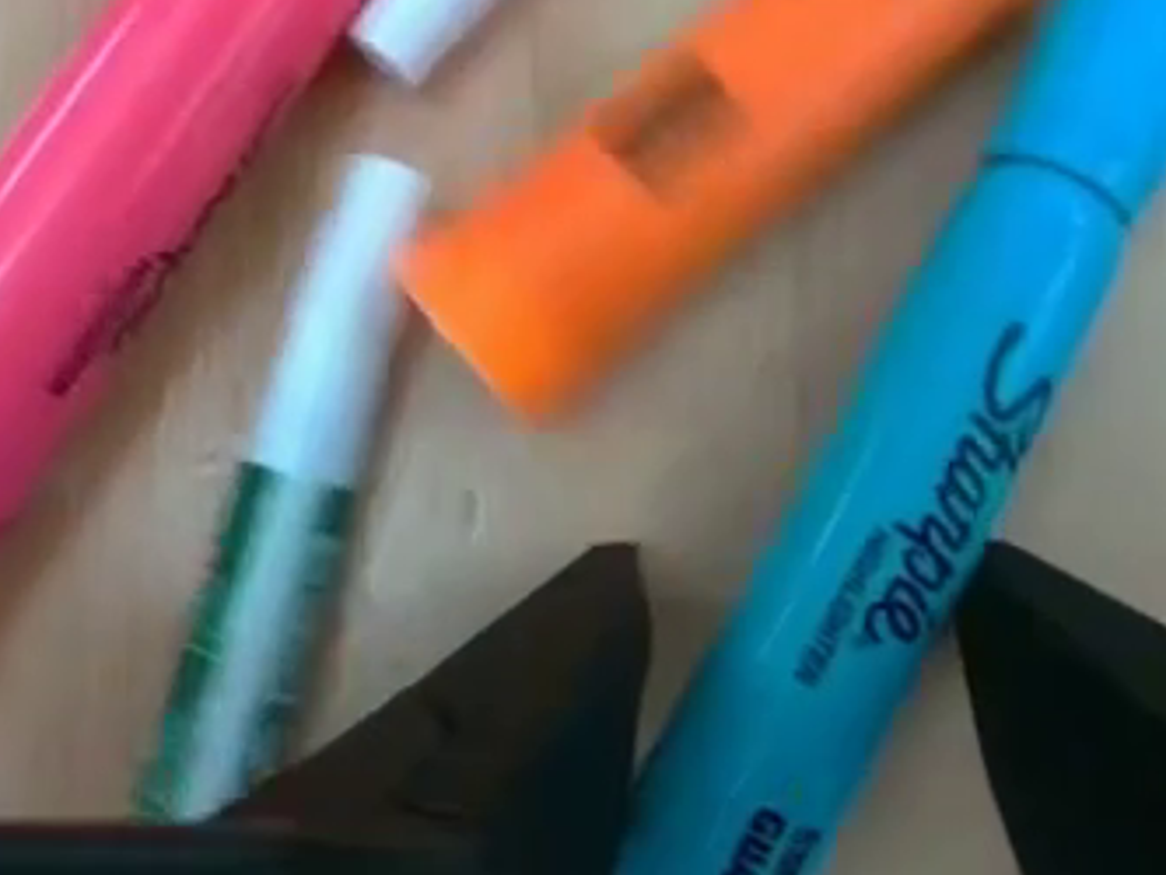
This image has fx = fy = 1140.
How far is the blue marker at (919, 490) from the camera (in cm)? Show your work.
Actual size: about 1.6 cm
Edge pixels: (827, 443), (992, 528)
Apparent size = sqrt((992 - 827)^2 + (528 - 443)^2) = 186 px
Depth = focal length * actual size / apparent size = 1140 * 1.6 / 186 = 9.8 cm
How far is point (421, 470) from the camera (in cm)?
10.5
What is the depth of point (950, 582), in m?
0.10
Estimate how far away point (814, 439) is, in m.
0.11
